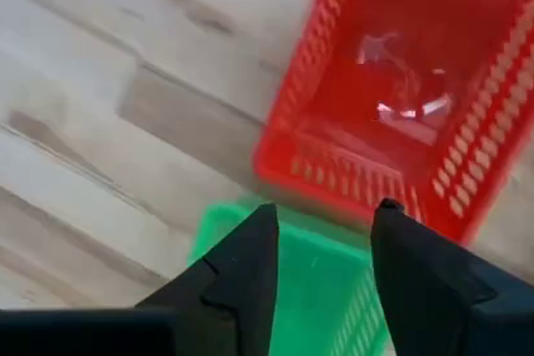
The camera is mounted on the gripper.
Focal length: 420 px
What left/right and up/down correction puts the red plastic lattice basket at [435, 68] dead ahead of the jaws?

right 0.072 meters, up 0.014 meters

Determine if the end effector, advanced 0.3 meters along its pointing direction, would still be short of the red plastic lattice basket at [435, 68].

no

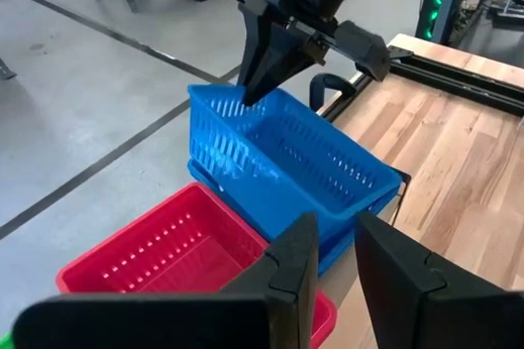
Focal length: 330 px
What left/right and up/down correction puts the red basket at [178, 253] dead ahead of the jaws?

left 0.125 meters, down 0.108 meters

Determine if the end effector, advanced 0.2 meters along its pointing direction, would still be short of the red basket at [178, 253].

no

